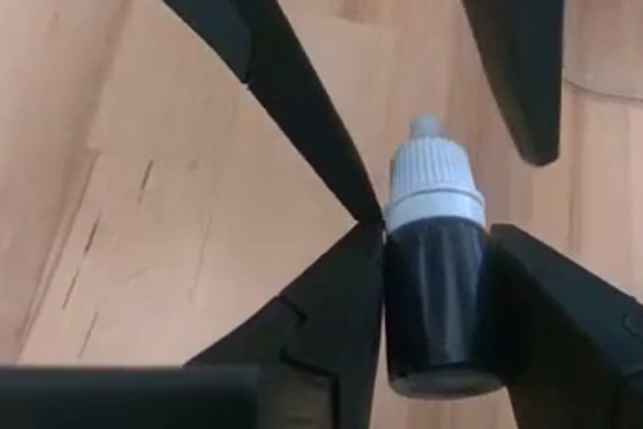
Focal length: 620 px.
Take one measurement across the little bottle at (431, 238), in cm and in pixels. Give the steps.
Actual span: about 4.9 cm
Opposite edges: (419, 117), (448, 399)
Span in pixels = sqrt((448 - 419)^2 + (399 - 117)^2) = 283 px
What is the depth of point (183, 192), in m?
0.191
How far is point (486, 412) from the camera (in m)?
0.183
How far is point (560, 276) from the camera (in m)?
0.082
